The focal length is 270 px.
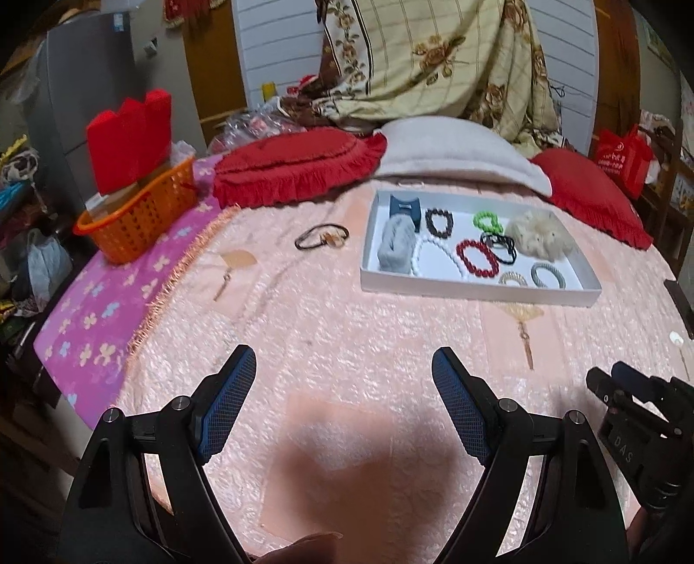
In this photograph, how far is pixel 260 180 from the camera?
462mm

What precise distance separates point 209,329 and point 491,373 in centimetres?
31.0

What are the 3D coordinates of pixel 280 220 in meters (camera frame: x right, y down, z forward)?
(-0.108, -0.110, 0.443)

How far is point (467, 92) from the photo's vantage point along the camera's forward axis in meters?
0.685

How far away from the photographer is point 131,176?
0.373m

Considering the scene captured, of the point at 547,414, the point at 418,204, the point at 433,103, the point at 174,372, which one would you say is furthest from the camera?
the point at 433,103

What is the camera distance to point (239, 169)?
475 millimetres

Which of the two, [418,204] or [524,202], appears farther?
[524,202]

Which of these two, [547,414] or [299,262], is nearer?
[547,414]

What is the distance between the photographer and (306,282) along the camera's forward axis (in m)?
0.326

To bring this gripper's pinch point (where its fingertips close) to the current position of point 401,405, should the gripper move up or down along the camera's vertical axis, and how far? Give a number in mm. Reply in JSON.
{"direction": "down", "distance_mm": 70}

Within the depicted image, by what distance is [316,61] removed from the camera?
2.958ft

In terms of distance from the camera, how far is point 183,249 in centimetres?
41.9

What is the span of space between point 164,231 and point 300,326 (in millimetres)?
428

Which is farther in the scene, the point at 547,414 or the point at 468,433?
the point at 547,414

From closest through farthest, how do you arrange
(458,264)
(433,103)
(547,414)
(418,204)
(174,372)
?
(547,414) → (174,372) → (458,264) → (418,204) → (433,103)

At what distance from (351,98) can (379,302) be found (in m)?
0.909

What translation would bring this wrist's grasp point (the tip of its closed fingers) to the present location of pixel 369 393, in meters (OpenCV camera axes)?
(0.024, 0.062, 0.093)

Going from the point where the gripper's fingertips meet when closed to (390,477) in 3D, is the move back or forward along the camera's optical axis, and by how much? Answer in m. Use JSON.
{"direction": "forward", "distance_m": 0.036}

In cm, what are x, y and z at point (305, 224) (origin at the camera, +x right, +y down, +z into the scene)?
(-6.1, -9.6, 42.3)

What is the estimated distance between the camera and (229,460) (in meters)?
0.179

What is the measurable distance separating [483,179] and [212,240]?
549 mm

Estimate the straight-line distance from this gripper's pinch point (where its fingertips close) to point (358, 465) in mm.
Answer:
119

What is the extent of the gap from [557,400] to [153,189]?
711 mm

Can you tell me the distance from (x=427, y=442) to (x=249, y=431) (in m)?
0.153

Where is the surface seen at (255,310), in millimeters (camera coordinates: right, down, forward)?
(-103, 31, 303)

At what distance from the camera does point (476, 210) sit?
1.349 feet
